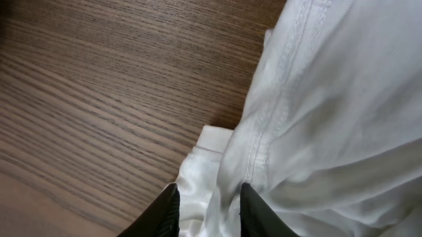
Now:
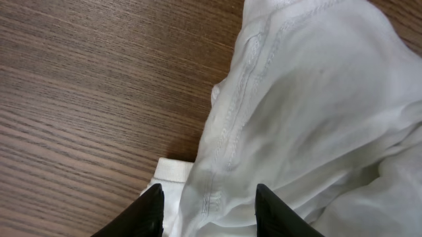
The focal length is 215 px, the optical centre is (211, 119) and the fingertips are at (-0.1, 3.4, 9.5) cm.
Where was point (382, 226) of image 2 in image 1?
out of view
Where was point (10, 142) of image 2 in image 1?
[84, 117]
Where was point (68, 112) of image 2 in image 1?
[135, 87]
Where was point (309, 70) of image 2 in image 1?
out of view
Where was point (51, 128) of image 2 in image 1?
[120, 103]
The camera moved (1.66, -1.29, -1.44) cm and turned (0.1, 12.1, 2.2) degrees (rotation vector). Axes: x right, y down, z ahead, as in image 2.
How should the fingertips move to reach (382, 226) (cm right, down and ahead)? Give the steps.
In image 1: out of view, so can't triangulate
Depth by eye ≈ 14.1 cm
Right of the camera ≈ 11.4 cm
Down from the camera ≈ 7.2 cm
Offset = (right, down, depth) - fingertips = (11.4, 7.2, 14.1) - (-0.1, 3.4, 9.5) = (11.5, 3.8, 4.6) cm
Between the fingers? no
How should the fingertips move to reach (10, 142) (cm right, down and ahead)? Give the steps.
In image 1: (84, 117)
Lens distortion: small
Corrected for the turn = (84, 117) rotated by (-0.1, -12.1, -2.2) degrees = (13, 124)
Shift in y = 124 - 142 = -18 px
Pixels from centre = 124 - 119 = 5 px
Depth = (focal length * move down - pixels from centre * move ahead) / shift = (215 * (-1.29) - 5 * (-1.44)) / (-18) = (-277.35 - (-7.2)) / (-18) = -270.15 / (-18) = 15.0 cm
Right of the camera ≈ -14.2 cm
Down from the camera ≈ 1.6 cm
Offset = (right, down, depth) - fingertips = (-14.2, 1.6, 15.0) - (-0.1, 3.4, 9.5) = (-14.1, -1.8, 5.5) cm
Between the fingers? no
